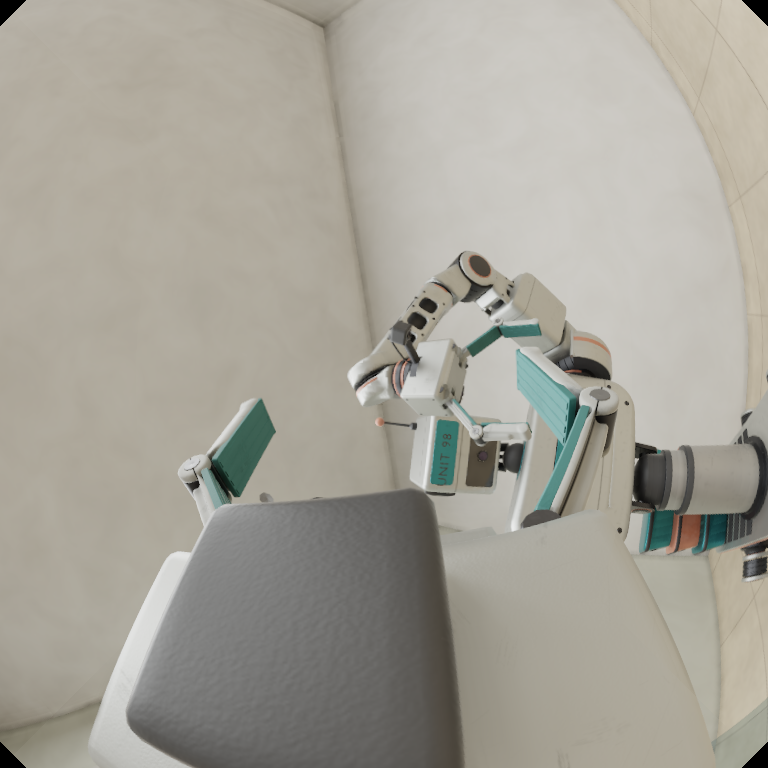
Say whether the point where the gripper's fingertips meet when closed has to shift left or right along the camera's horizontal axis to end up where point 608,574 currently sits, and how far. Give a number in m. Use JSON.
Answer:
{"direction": "right", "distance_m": 0.032}

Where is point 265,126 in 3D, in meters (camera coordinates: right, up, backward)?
(-0.882, 1.918, -1.688)

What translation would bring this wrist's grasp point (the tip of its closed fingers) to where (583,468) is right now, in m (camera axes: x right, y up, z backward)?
(0.060, -0.021, 0.090)

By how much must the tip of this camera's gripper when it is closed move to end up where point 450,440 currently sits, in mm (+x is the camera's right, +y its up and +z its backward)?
(135, -112, -464)

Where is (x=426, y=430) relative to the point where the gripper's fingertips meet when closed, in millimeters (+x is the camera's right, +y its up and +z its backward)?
(89, -95, -499)

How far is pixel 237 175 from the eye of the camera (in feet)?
5.202

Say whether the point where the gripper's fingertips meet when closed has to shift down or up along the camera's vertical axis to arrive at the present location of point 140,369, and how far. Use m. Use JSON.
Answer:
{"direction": "up", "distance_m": 0.076}

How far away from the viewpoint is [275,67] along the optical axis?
5.387ft

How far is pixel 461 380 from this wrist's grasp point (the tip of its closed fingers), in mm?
292

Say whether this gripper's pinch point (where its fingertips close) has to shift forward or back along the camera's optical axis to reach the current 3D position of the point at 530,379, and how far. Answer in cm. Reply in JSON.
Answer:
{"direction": "back", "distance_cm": 2.8}

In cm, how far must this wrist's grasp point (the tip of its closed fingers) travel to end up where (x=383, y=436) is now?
253.0

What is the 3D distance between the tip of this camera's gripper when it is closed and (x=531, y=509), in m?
0.503

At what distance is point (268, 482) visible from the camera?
1.800m

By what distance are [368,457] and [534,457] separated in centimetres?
203.5

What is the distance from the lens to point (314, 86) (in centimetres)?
199.4

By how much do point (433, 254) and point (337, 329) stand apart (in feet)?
2.882

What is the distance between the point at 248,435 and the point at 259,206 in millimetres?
2120

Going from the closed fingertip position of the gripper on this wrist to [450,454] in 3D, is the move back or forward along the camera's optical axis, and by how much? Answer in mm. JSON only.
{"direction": "forward", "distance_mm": 459}

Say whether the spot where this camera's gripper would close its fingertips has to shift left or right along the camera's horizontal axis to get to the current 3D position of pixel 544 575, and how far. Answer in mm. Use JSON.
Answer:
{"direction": "right", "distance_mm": 22}

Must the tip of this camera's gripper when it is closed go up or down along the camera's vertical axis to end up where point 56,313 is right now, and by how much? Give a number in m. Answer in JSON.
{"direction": "up", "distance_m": 0.330}
